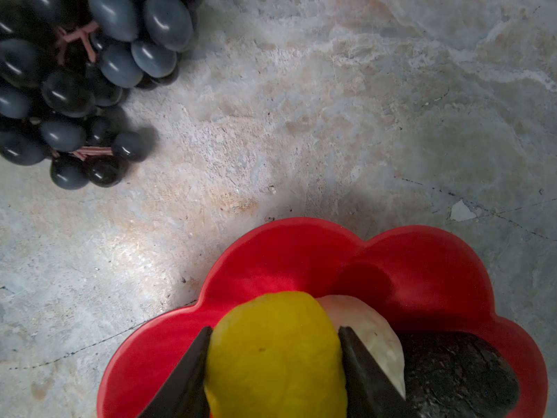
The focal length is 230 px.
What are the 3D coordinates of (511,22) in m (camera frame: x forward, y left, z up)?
(0.176, -0.172, 0.129)

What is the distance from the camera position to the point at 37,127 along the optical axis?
11.5 cm

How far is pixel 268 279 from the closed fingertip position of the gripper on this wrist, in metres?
0.04

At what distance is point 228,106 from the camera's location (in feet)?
0.51

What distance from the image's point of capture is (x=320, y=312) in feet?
0.28

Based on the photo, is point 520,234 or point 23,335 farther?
point 520,234

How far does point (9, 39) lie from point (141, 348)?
0.14 metres

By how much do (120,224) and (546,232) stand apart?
0.33 m

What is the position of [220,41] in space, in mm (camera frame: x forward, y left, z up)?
(152, 39, 103)

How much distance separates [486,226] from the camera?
190 mm

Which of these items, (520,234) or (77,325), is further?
(520,234)

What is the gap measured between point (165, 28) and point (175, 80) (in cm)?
5.1

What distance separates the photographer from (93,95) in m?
0.11

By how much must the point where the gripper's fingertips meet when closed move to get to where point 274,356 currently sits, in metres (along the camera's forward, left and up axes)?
(-0.025, -0.001, 0.009)

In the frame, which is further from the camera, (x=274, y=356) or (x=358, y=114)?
(x=358, y=114)

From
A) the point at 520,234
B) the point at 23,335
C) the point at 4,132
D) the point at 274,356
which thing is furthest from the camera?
the point at 520,234

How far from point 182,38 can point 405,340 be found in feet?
0.65

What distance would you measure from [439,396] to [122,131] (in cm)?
23.1

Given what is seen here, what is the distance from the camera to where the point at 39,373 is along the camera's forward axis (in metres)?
0.16

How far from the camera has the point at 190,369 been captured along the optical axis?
2.95 inches

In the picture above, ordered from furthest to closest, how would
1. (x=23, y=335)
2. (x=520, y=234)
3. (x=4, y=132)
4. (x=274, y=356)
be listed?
1. (x=520, y=234)
2. (x=23, y=335)
3. (x=4, y=132)
4. (x=274, y=356)

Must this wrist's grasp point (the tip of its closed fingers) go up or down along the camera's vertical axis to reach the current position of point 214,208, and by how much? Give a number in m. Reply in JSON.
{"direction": "up", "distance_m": 0.050}

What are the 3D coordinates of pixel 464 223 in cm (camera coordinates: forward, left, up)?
(18.7, -14.5, -1.1)

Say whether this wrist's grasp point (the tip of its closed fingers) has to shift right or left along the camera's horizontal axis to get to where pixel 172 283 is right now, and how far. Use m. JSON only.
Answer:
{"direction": "left", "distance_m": 0.072}

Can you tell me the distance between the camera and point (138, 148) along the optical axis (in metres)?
0.14

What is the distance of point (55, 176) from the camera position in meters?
0.13

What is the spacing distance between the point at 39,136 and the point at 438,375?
24.0 centimetres
